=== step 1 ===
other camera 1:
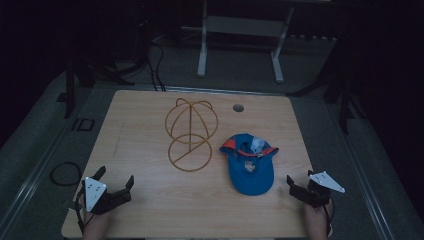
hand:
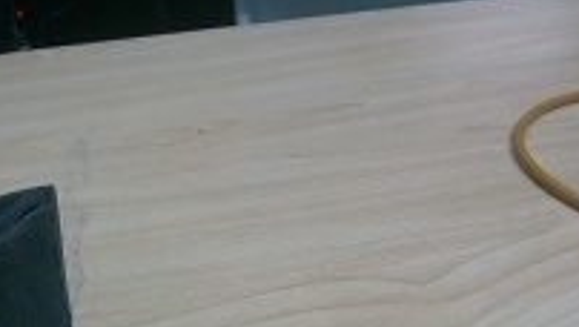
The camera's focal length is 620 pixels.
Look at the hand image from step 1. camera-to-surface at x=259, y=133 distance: 324 millimeters
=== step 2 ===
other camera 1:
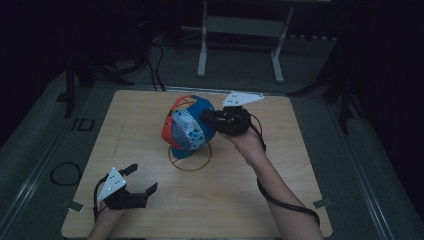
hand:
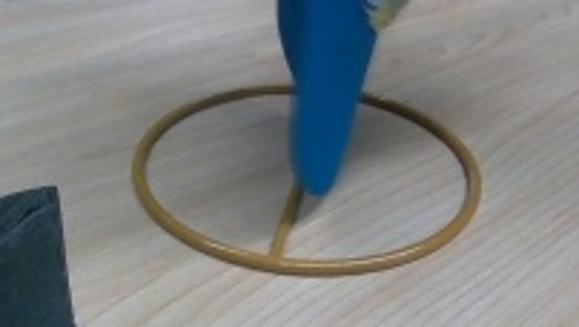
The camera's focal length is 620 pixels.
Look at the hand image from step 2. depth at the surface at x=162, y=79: 367 millimeters
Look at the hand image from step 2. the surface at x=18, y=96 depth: 340 millimeters
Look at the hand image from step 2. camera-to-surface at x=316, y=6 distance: 220 millimeters
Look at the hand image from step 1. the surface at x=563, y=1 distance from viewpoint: 539 millimeters
